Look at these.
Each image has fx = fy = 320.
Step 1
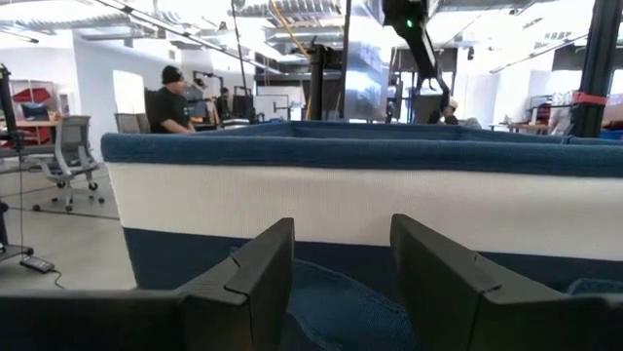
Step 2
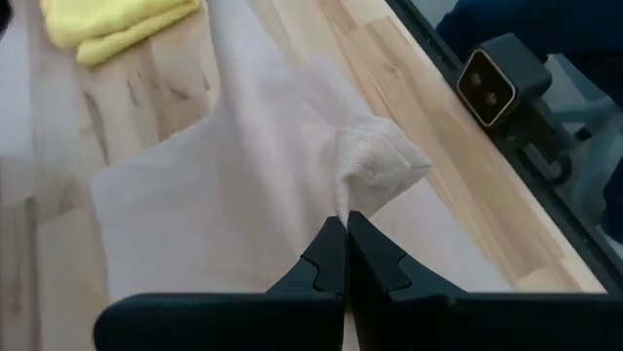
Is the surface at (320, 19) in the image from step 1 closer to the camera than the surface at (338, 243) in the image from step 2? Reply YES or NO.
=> NO
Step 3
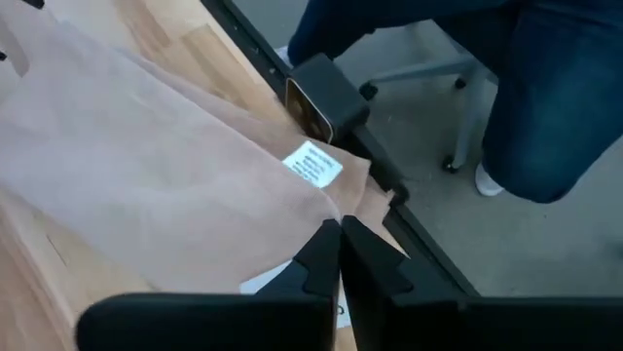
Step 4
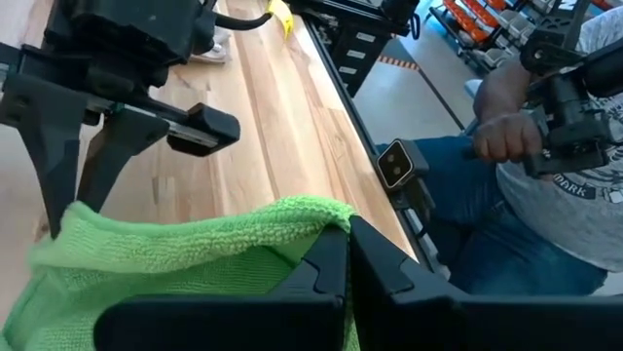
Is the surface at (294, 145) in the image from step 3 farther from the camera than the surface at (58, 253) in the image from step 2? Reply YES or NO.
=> NO
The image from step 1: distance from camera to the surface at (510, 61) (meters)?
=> 4.17
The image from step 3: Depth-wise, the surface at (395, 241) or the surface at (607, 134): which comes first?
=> surface at (395, 241)
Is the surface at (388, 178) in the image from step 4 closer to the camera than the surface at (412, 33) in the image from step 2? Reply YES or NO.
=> NO
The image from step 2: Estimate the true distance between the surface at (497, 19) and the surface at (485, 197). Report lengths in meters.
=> 0.60
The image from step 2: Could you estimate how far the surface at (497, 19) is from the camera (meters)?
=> 0.64
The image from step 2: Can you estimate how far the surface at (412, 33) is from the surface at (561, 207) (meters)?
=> 0.19
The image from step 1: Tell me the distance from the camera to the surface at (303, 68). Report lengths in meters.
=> 4.82
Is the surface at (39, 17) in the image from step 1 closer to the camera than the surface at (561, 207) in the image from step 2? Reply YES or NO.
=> NO
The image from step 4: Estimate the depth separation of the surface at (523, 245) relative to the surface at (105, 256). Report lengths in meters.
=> 0.61
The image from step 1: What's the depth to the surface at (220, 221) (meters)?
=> 0.14
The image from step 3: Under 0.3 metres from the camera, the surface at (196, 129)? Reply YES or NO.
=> YES
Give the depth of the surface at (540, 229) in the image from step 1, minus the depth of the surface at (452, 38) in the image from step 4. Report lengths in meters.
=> -3.28
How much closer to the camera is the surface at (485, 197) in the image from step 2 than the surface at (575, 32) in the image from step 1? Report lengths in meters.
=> 3.54
